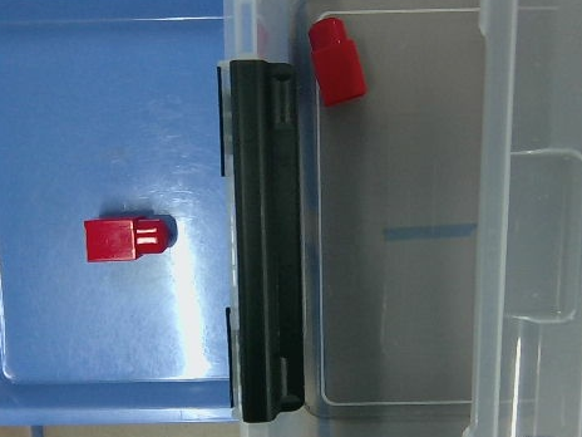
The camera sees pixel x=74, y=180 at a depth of 45.7 centimeters.
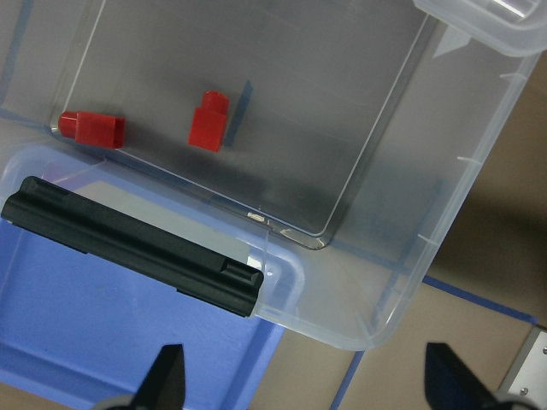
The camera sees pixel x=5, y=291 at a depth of 44.3 centimeters.
